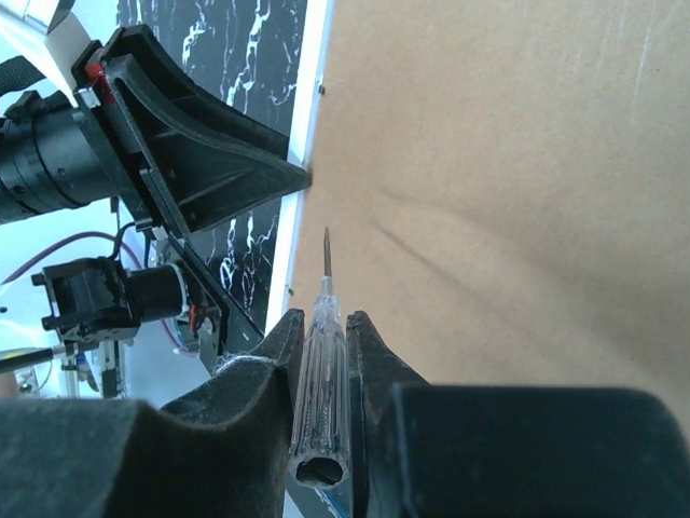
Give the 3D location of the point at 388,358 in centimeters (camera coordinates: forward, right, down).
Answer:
(9.9, 0.9, 2.1)

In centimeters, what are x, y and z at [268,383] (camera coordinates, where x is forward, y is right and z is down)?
(8.5, -1.4, 2.3)

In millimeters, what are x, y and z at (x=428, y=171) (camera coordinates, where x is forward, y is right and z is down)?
(221, 39, -41)

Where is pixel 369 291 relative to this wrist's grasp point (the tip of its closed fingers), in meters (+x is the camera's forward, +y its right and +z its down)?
(0.119, 0.020, 0.000)

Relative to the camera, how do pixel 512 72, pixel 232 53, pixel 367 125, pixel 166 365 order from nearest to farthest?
1. pixel 512 72
2. pixel 367 125
3. pixel 232 53
4. pixel 166 365

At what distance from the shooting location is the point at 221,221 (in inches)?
11.25

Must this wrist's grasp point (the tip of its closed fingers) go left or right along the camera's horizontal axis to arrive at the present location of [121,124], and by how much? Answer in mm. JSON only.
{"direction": "left", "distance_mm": 109}

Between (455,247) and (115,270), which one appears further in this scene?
(115,270)

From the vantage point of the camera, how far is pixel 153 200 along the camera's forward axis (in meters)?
0.27

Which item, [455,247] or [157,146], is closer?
[455,247]

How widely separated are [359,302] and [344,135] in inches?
3.81

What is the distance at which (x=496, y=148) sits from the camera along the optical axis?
0.19 metres

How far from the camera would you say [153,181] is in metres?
0.25

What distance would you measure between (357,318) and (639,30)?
126 mm

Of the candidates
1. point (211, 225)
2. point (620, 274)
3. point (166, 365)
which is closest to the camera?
point (620, 274)

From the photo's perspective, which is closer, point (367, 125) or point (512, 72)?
point (512, 72)

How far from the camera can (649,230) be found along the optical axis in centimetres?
15.1

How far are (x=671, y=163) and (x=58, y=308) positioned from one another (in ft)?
1.63

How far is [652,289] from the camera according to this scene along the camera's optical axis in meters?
0.15

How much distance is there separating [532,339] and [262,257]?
0.868 feet

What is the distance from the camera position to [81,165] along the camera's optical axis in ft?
0.83

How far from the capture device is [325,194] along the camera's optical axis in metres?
0.29

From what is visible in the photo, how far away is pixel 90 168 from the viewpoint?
25.3cm

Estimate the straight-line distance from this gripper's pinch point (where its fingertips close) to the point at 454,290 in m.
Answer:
0.09

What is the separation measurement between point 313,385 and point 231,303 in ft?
1.25

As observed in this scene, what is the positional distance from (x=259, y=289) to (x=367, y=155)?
0.680ft

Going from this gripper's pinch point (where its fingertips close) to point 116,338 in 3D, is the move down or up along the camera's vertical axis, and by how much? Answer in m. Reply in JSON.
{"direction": "down", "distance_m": 0.066}
